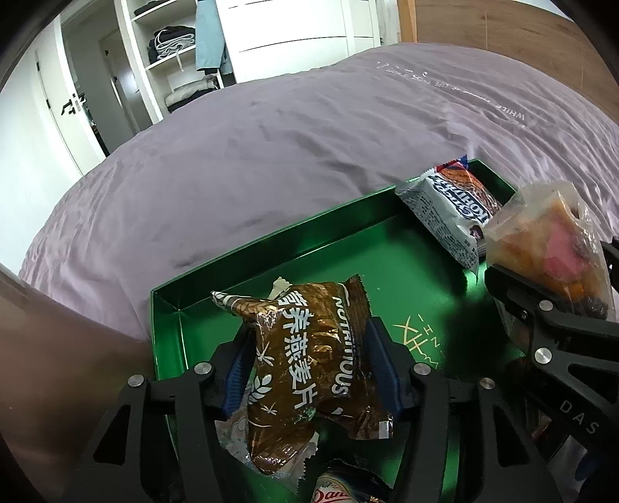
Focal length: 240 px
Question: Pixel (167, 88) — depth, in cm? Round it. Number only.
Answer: 100

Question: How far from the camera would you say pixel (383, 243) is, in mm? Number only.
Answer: 169

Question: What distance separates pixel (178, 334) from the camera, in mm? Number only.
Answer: 148

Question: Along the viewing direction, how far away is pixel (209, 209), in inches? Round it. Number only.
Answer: 8

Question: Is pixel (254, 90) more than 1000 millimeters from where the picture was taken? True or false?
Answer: false

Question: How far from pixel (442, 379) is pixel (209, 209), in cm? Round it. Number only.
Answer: 22

